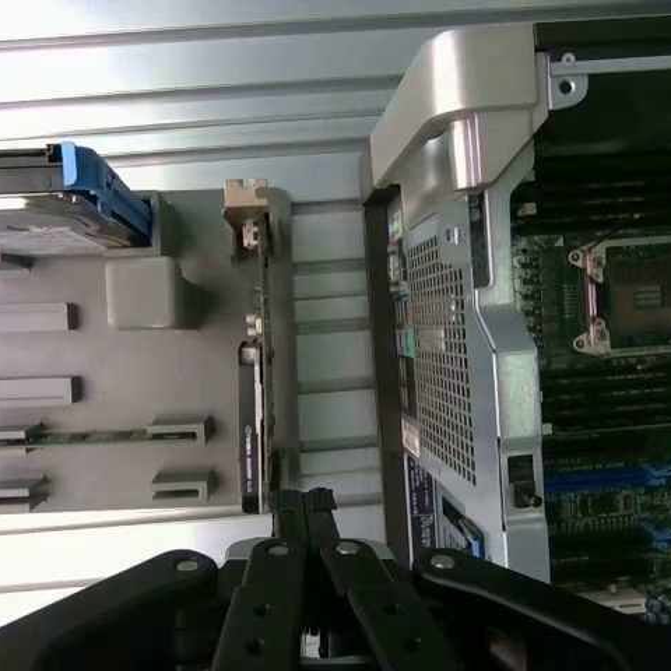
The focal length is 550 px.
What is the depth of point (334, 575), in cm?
9.9
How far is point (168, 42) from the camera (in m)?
0.359
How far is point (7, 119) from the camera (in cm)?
36.1
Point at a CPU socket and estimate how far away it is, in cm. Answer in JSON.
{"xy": [647, 285], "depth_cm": 35.1}
